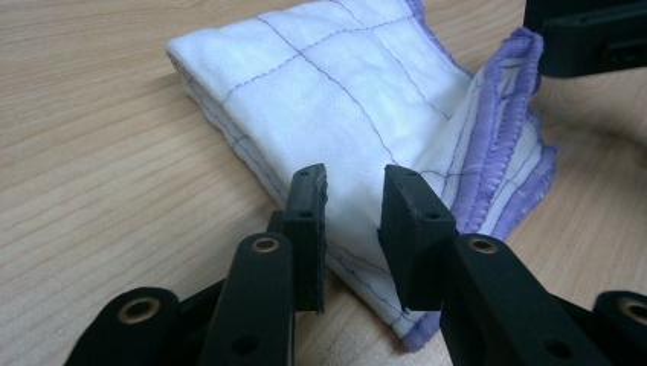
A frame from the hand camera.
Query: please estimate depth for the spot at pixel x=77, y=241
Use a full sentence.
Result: The camera sees the spot at pixel x=77, y=241 at a depth of 0.103 m.
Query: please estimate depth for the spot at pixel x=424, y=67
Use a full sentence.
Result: The camera sees the spot at pixel x=424, y=67 at a depth of 0.162 m.
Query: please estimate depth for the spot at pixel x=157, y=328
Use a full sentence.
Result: The camera sees the spot at pixel x=157, y=328 at a depth of 0.054 m.
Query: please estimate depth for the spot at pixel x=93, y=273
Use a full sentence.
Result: The camera sees the spot at pixel x=93, y=273 at a depth of 0.099 m.
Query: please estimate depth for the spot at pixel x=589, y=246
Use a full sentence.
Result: The camera sees the spot at pixel x=589, y=246 at a depth of 0.152 m.
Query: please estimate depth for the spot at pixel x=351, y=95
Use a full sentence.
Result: The camera sees the spot at pixel x=351, y=95 at a depth of 0.130 m.
